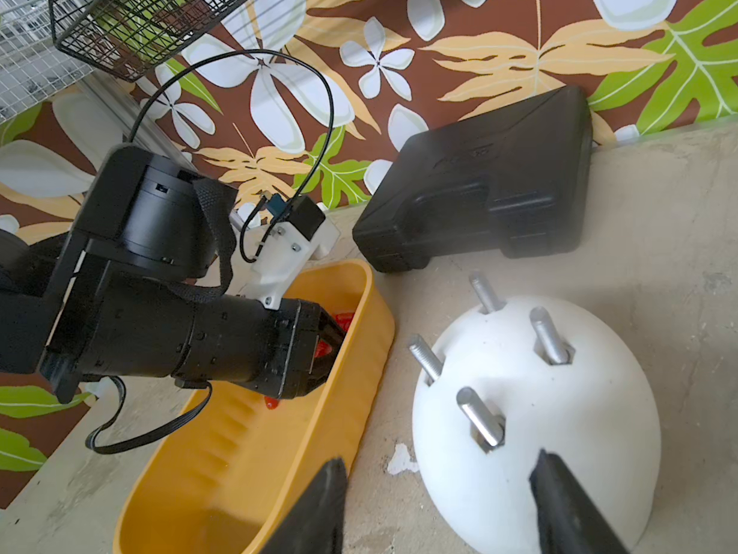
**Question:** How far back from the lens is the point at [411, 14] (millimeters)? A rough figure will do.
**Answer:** 429 millimetres.

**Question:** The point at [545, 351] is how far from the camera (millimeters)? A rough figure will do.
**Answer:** 155 millimetres.

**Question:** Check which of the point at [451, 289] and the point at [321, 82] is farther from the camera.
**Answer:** The point at [321, 82].

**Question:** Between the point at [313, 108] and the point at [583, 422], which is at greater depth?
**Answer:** The point at [313, 108].

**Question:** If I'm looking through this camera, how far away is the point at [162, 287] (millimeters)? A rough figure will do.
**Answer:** 271 millimetres.

